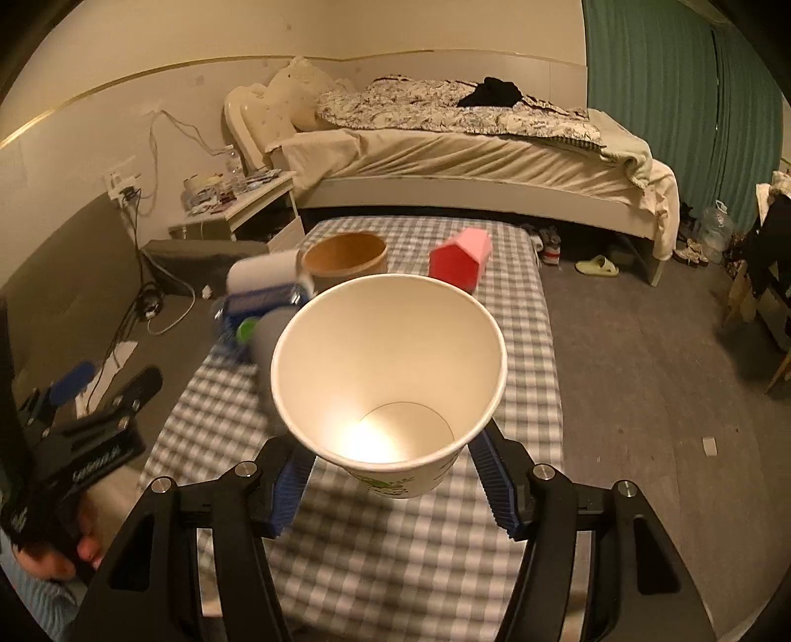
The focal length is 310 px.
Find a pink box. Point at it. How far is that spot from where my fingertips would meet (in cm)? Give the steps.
Where the fingertips would meet: pixel (398, 415), depth ≈ 12.9 cm
Pink box: pixel (457, 261), depth ≈ 33.7 cm
Ahead = object depth − fingertip depth = 33.7 − 12.9 = 20.8 cm
Right of the fingertips ≈ 6.9 cm
Down from the fingertips ≈ -11.6 cm
Distance = √(ahead² + right² + down²) = √(20.8² + 6.9² + (-11.6)²) = 24.8 cm
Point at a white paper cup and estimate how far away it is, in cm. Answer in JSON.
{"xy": [402, 406], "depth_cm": 14.0}
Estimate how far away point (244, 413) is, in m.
0.268
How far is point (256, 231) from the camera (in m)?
1.159
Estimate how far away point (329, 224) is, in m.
0.551
